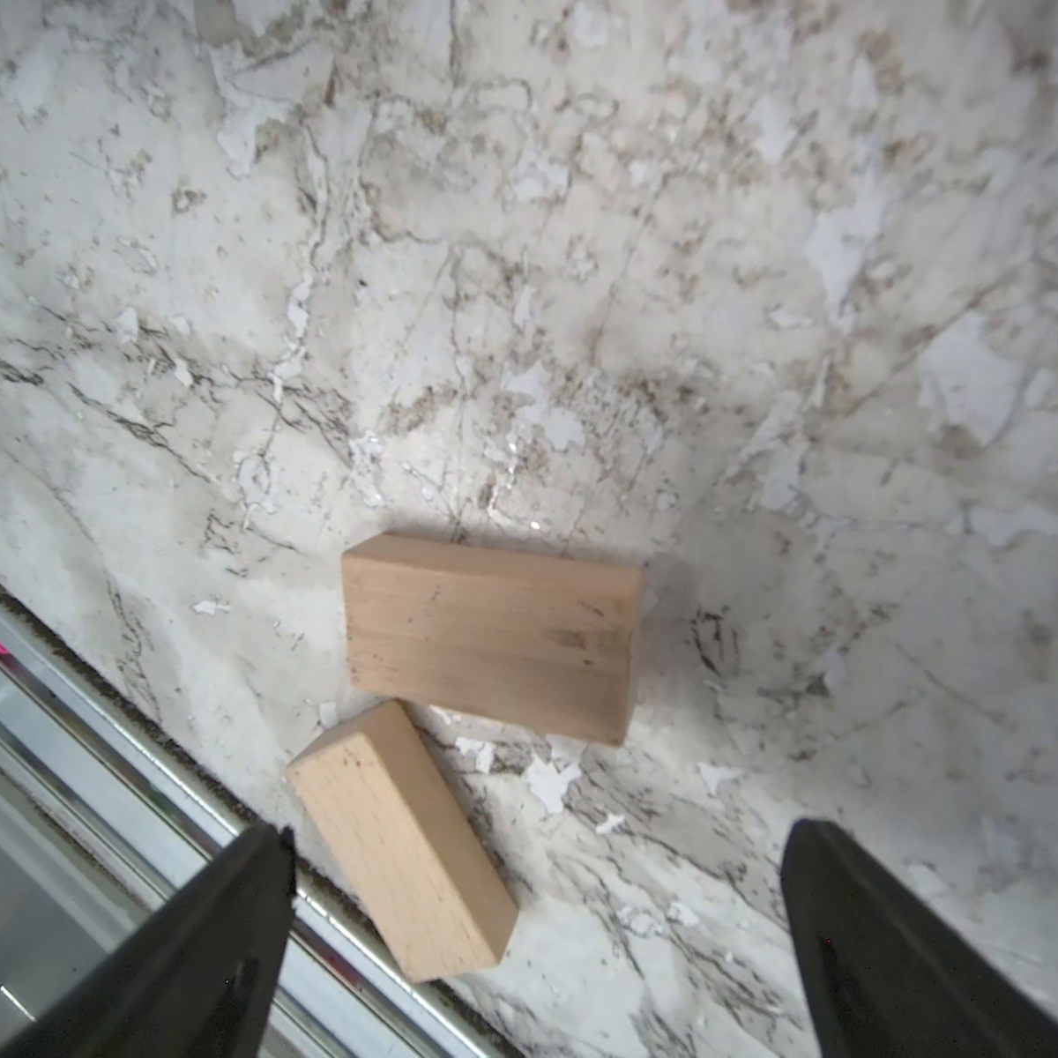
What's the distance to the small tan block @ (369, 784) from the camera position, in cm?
13.1 cm, roughly.

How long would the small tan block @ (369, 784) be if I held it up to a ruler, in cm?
Around 5.9 cm long.

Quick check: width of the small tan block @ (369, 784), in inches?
1.2 in or so.

